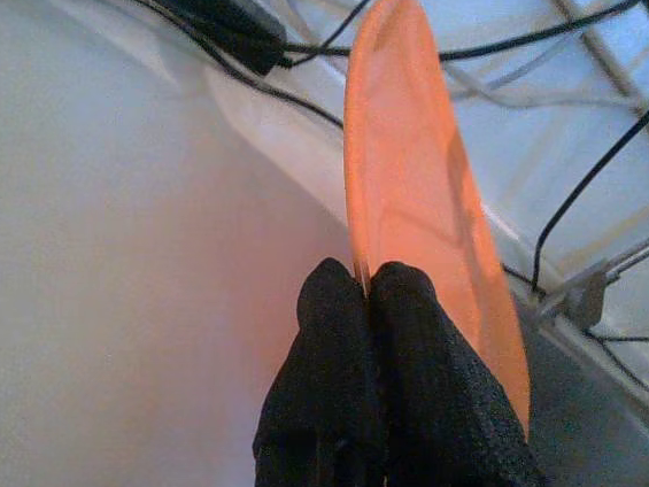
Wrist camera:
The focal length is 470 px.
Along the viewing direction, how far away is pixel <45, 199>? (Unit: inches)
6.2 in.
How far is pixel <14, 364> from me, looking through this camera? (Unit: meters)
0.118 m.
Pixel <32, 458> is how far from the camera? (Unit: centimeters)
10.7 cm.
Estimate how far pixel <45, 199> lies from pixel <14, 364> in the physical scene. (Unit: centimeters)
6.2 cm.
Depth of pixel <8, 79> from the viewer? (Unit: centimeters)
18.1 cm.
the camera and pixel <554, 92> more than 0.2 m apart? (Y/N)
Y.
